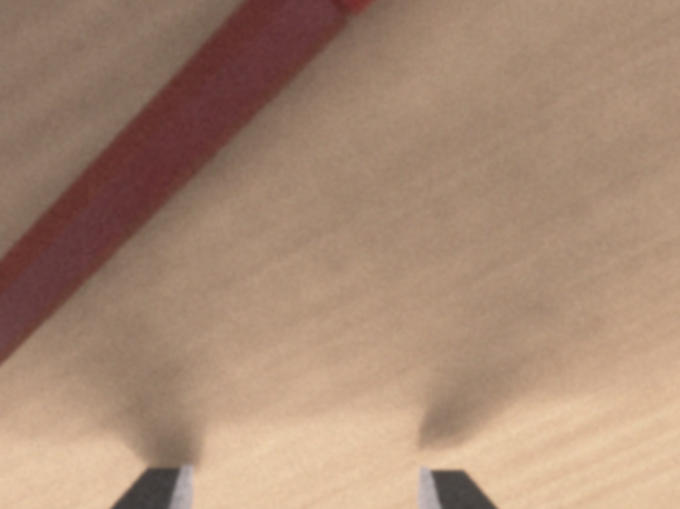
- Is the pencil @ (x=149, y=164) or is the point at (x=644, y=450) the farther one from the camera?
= point at (x=644, y=450)
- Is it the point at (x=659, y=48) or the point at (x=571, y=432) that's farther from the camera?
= point at (x=571, y=432)
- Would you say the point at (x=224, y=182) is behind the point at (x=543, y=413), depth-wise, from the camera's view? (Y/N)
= N
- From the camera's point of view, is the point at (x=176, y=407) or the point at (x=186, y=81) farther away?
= point at (x=176, y=407)
